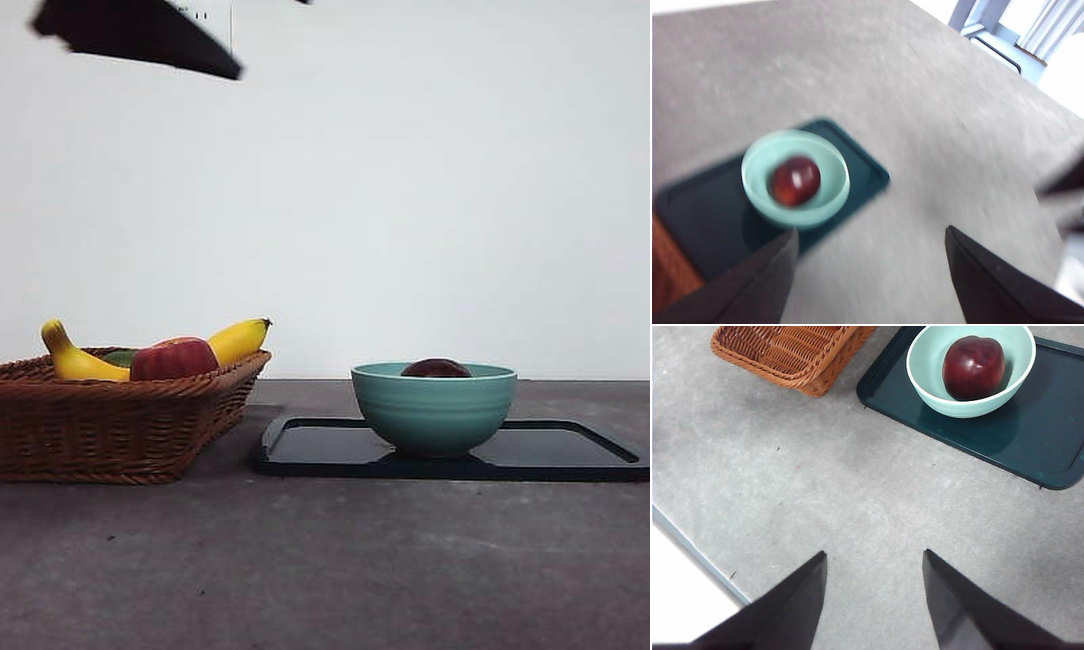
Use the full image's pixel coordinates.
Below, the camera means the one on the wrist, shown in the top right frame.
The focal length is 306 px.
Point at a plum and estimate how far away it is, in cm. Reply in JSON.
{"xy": [795, 180], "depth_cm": 35.2}
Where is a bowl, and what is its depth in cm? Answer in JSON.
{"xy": [753, 176], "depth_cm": 36.9}
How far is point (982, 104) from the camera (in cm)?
69.4
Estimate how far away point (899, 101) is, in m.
0.61
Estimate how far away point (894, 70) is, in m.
0.68
